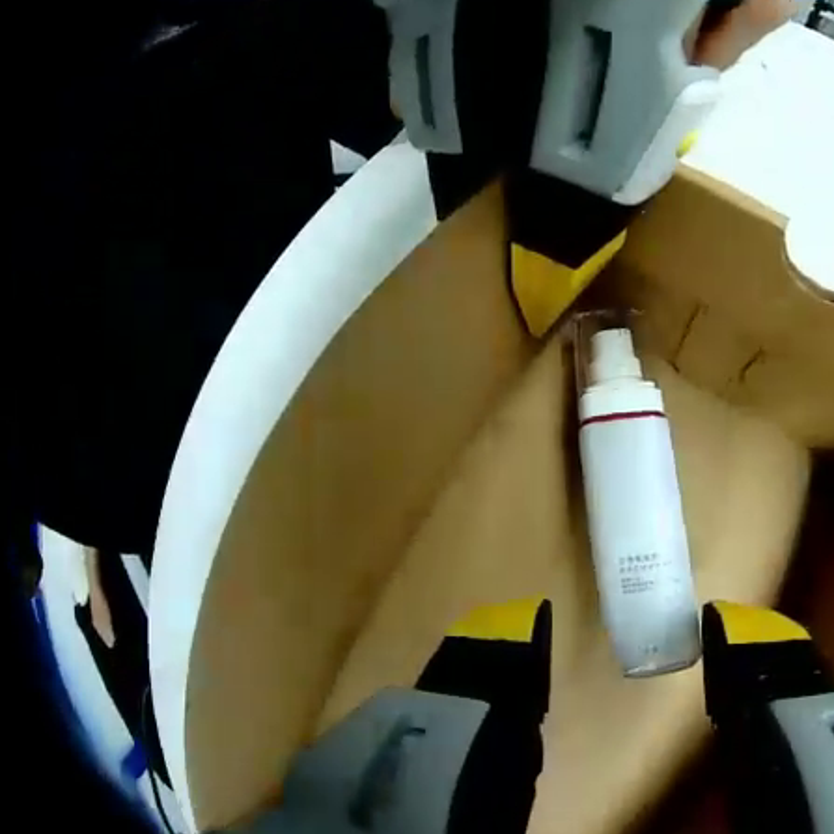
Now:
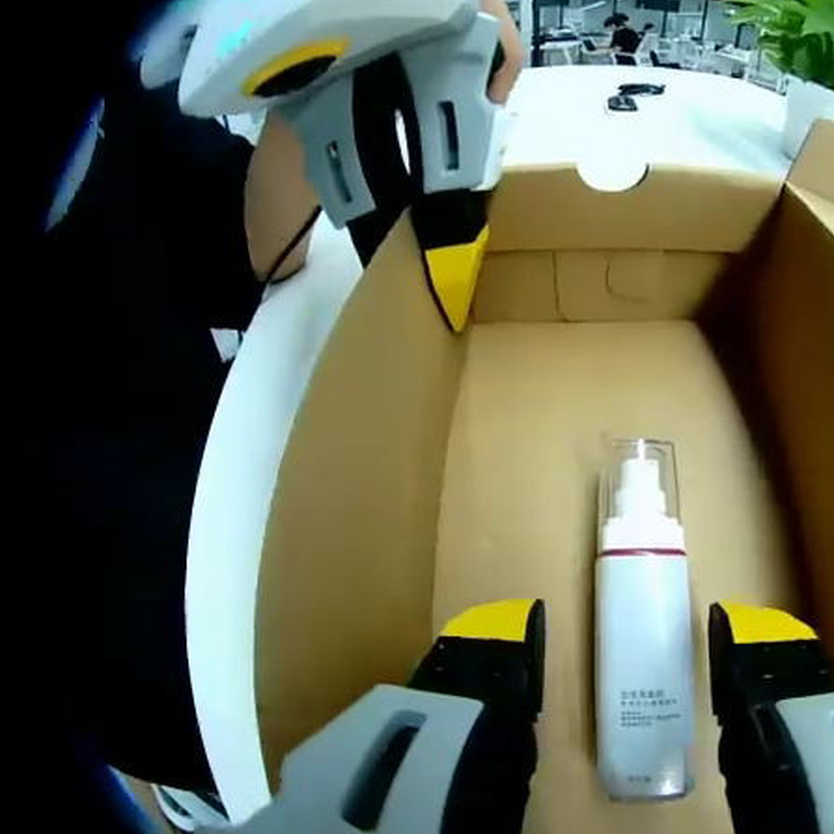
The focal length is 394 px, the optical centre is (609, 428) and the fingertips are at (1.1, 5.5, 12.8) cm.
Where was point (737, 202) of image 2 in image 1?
out of view
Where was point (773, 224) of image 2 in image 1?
out of view
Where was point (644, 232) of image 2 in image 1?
[823, 354]
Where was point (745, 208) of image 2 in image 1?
out of view
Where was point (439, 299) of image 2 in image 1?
[517, 301]
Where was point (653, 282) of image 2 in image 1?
[793, 398]
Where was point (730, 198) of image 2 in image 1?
out of view
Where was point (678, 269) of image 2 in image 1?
[828, 404]
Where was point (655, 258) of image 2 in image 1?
[813, 382]
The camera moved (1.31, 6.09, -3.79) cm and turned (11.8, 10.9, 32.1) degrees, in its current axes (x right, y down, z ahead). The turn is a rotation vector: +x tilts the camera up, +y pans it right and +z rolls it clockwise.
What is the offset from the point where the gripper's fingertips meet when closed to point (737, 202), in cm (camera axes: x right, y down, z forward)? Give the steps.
In image 1: out of view, so can't triangulate
Depth ~ 14.5 cm
Right of the camera ~ 5.6 cm
Down from the camera ~ -9.9 cm
Offset = (right, down, depth) - fingertips = (5.6, -9.9, 14.5) - (1.1, 5.5, 12.8) = (4.5, -15.4, 1.7) cm
Is that point where the fingertips would close? no
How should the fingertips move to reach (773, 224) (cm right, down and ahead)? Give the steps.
In image 1: out of view, so can't triangulate
Depth ~ 15.1 cm
Right of the camera ~ 7.5 cm
Down from the camera ~ -9.3 cm
Offset = (right, down, depth) - fingertips = (7.5, -9.3, 15.1) - (1.1, 5.5, 12.8) = (6.4, -14.8, 2.3) cm
Is that point where the fingertips would close? no
